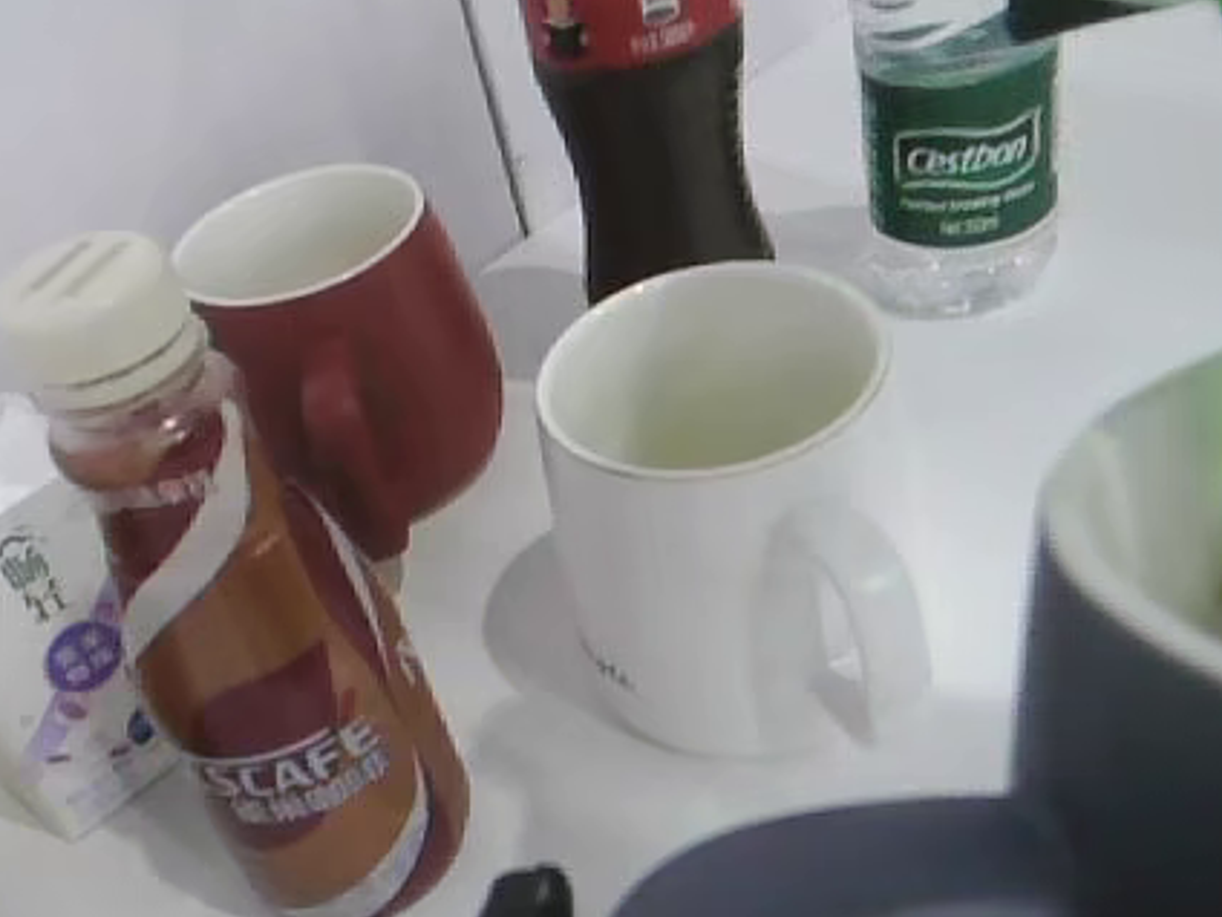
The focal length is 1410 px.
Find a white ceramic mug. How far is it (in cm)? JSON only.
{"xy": [730, 506], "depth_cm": 29.2}
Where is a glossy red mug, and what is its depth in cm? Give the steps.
Location: (361, 330)
Endpoints: (272, 179), (446, 504)
Span in the image = √((446 - 272)² + (504 - 179)²) = 369 px
True span ≈ 11.4 cm
Depth = focal length · true span / span in the image = 1410 · 11.4 / 369 = 43.6 cm
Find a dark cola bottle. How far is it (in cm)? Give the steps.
Location: (647, 116)
Endpoints: (557, 127), (738, 90)
Span in the image = √((738 - 557)² + (127 - 90)²) = 185 px
True span ≈ 5.3 cm
Depth = focal length · true span / span in the image = 1410 · 5.3 / 185 = 40.4 cm
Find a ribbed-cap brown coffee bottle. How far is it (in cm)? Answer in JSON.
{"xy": [257, 647], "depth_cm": 27.7}
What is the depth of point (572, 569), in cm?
33.6
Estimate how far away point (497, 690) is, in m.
0.38
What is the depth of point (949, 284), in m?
0.46
